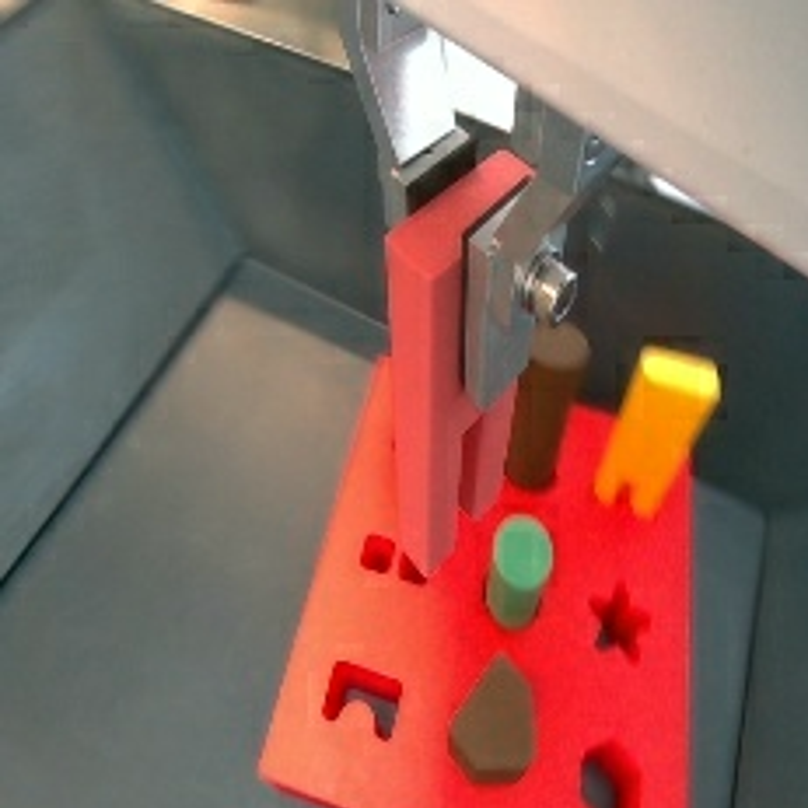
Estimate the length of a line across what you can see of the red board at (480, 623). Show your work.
Actual size ≈ 22.9 cm
Endpoints: (315, 575), (687, 685)
Size in pixels = √((687 - 315)² + (685 - 575)²) = 388 px
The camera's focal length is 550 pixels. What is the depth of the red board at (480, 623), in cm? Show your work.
Depth = focal length · actual size / size in pixels = 550 · 22.9 / 388 = 32.5 cm
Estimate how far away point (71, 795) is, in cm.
33.6
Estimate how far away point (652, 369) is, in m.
0.28
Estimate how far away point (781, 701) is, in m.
0.34
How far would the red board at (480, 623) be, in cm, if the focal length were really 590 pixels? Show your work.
Depth = focal length · actual size / size in pixels = 590 · 22.9 / 388 = 34.8 cm
